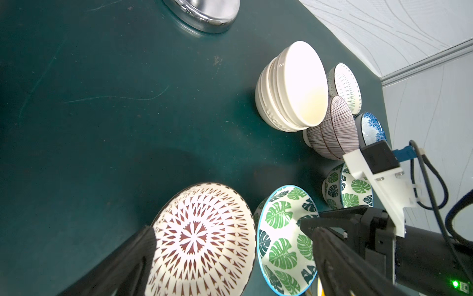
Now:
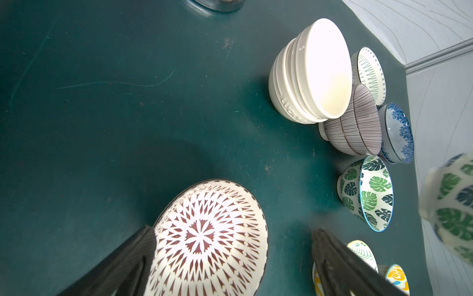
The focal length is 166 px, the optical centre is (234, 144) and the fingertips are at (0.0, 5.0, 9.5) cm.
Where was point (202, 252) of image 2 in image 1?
[196, 252]
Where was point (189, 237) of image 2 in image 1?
[183, 239]
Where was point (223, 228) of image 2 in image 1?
[215, 229]
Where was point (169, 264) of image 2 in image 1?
[164, 263]
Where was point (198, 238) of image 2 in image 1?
[192, 239]
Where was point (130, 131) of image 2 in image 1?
[128, 140]
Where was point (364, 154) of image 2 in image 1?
[343, 158]
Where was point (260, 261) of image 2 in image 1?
[249, 258]
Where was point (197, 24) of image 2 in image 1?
[190, 44]
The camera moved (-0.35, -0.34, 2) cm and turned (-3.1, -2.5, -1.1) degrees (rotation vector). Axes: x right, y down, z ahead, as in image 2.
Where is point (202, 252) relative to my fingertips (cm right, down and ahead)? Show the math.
In image 1: (196, 252)
Lens distortion: small
With the camera's turn undone = (196, 252) rotated by (3.1, 2.5, 1.1) degrees = (203, 238)
Shift in y = 238 - 252 = -14 px
Pixels from centre = 238 - 144 = 94 px
Depth = (focal length × move down - pixels from centre × move ahead) / shift = (166 × (-0.34) - 94 × 2) / (-14) = (-56.44 - 188) / (-14) = -244.44 / (-14) = 17.5 cm
Right of the camera ≈ -3.3 cm
Down from the camera ≈ 10.7 cm
Offset = (right, down, depth) - fingertips = (-3.3, 10.7, 17.5) - (0.0, 5.0, 9.5) = (-3.3, 5.7, 8.0) cm
Between the fingers? no
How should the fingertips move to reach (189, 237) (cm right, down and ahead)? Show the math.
In image 1: (183, 239)
Lens distortion: small
With the camera's turn undone = (183, 239) rotated by (3.1, 2.5, 1.1) degrees = (190, 225)
Shift in y = 225 - 237 = -12 px
Pixels from centre = 225 - 144 = 81 px
Depth = (focal length × move down - pixels from centre × move ahead) / shift = (166 × (-0.34) - 81 × 2) / (-12) = (-56.44 - 162) / (-12) = -218.44 / (-12) = 18.2 cm
Right of the camera ≈ -4.9 cm
Down from the camera ≈ 9.6 cm
Offset = (right, down, depth) - fingertips = (-4.9, 9.6, 18.2) - (0.0, 5.0, 9.5) = (-4.9, 4.6, 8.7) cm
Between the fingers? no
